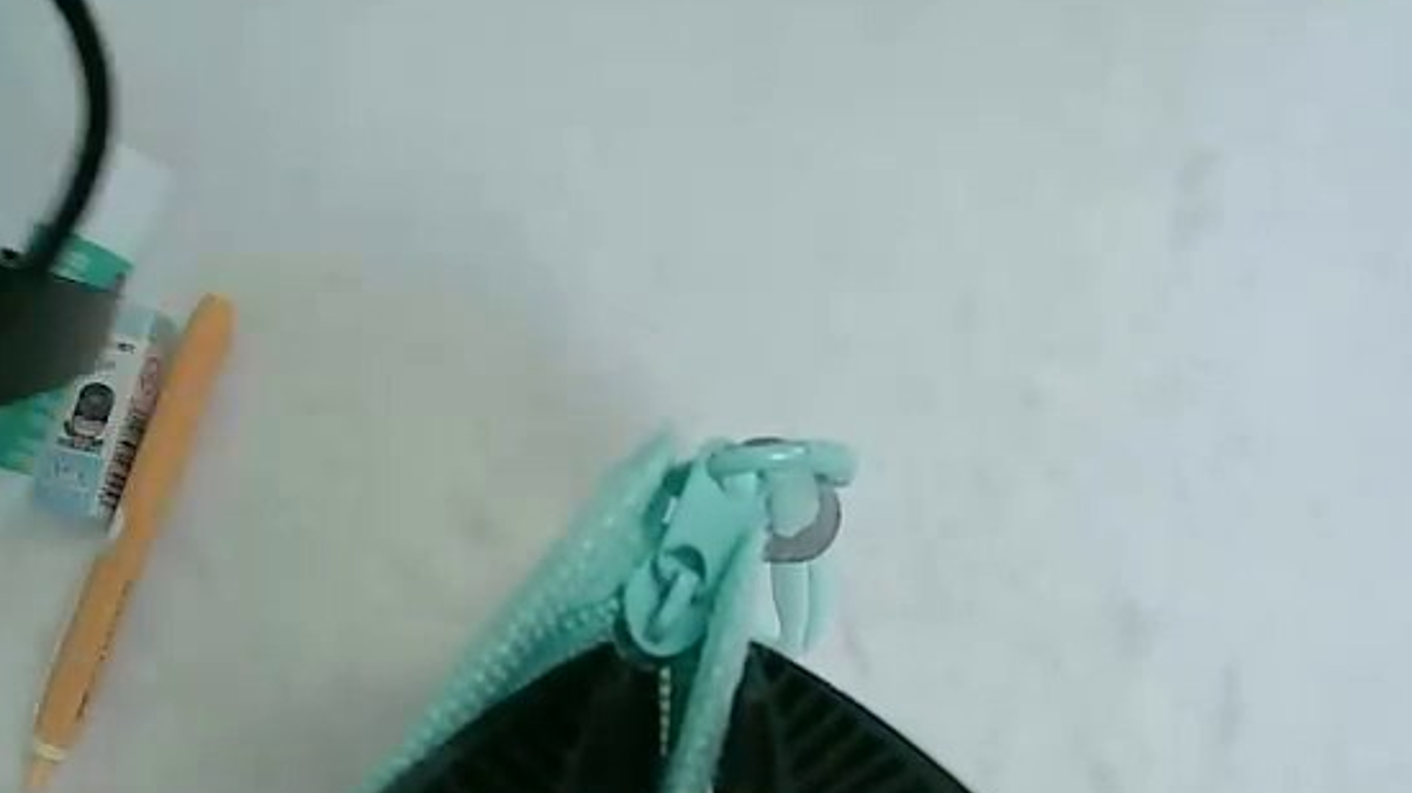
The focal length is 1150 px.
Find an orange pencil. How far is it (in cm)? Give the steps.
Pixel: (127, 540)
Edge pixels: (39, 788), (218, 296)
Span in the image = sqrt((218 - 39)**2 + (788 - 296)**2) = 524 px
Physical span ~ 13.3 cm
Distance from the camera = focal length * physical span / span in the image = 1150 * 13.3 / 524 = 29.2 cm
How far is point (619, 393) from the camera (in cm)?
31.4
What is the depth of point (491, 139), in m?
0.321
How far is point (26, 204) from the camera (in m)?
0.312
